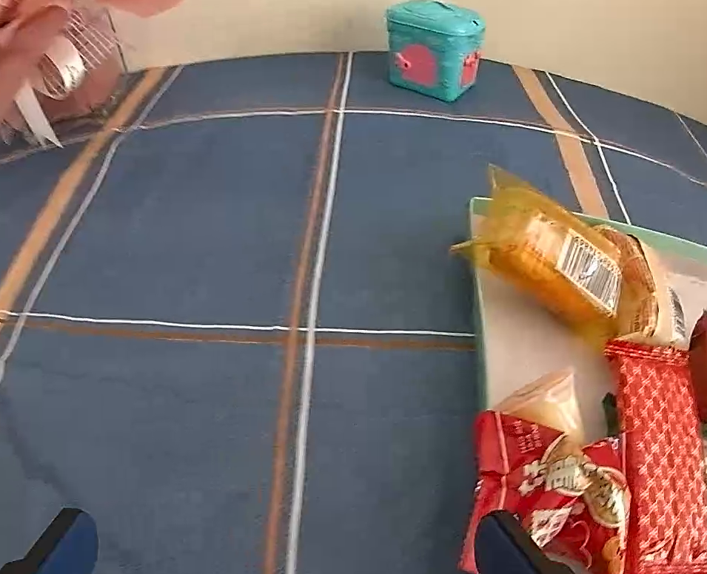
- what is distance of the surface at x=9, y=464 to the camera
Use centimetres. Just the number.
= 18.9
- camera-to-surface at x=298, y=186 minus camera-to-surface at x=520, y=497 (centimetres)? Just the number.
= 17.7
- In terms of distance from the camera, does the surface at x=491, y=134 exceed the surface at x=468, y=365?
= Yes
- Guess how far the surface at x=394, y=114 is from the lens. Use centimetres. Just the number.
= 39.0
- Now find how far the surface at x=394, y=114 is from the surface at x=520, y=497. Use centimetres. Just the number.
= 33.5
- Estimate how far the surface at x=9, y=464 lies from the surface at x=491, y=134 in the physical scene. Use centimetres. Just the number.
= 43.5
- Does the surface at x=606, y=294 fall at a range of less than 17 centimetres from the camera?
= No
